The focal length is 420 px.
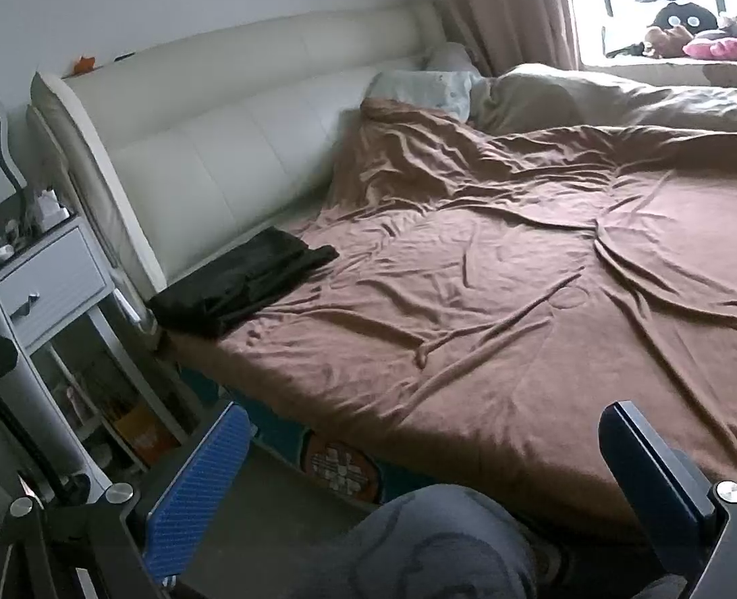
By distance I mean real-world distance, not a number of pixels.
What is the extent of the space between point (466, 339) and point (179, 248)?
87.6cm

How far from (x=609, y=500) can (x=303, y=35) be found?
166.0 centimetres

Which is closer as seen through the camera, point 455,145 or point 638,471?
point 638,471

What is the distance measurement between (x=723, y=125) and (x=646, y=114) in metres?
0.23

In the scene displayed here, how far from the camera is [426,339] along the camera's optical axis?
0.52 m

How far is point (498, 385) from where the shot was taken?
1.362ft

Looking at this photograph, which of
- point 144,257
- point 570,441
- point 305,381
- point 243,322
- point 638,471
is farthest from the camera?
point 144,257

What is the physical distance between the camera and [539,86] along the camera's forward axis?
1106 mm

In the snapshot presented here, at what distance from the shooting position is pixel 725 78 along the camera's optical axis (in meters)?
1.03

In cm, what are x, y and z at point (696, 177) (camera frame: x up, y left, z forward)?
(25.9, -67.9, 67.7)

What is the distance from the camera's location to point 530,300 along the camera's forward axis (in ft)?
1.72

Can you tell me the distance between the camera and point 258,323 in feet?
2.33

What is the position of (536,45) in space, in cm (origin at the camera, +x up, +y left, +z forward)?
(101.9, -64.0, 139.5)

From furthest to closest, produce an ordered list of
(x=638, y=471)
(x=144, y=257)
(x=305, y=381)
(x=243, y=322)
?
(x=144, y=257) → (x=243, y=322) → (x=305, y=381) → (x=638, y=471)

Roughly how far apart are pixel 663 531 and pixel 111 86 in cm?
134.2

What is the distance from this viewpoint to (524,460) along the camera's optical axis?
1.071ft

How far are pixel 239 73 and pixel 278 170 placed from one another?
14.55 inches

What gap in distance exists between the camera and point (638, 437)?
0.269 ft

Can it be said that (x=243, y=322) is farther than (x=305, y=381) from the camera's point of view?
Yes

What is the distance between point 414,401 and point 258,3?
1.58 m

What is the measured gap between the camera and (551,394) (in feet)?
1.24

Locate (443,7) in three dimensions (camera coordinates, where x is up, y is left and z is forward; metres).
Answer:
(1.291, -0.289, 1.556)
